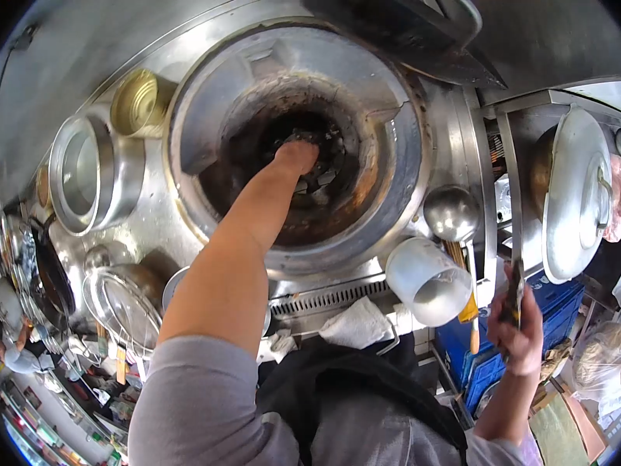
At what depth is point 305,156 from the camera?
0.45 meters

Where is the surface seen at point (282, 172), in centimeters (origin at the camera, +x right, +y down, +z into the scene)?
(-4.4, -9.5, 36.8)

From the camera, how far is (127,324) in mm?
503

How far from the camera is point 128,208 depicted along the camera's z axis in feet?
1.69

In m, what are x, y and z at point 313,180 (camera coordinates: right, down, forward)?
(0.009, -0.157, 0.697)

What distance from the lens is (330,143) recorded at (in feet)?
2.33

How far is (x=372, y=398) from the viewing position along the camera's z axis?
0.22 metres

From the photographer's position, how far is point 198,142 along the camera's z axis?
38.3 centimetres

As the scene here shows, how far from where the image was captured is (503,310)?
0.716 ft

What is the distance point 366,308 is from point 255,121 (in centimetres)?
55.3

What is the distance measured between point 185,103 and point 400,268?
0.51 m

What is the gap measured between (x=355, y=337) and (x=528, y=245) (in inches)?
18.49

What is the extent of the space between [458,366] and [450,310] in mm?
1021

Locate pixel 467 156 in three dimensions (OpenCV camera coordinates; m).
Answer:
(0.374, -0.185, 0.461)

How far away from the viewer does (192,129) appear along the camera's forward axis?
0.36 metres

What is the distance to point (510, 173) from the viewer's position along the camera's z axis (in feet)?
1.19

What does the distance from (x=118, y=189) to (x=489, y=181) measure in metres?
0.89

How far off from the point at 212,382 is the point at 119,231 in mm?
699
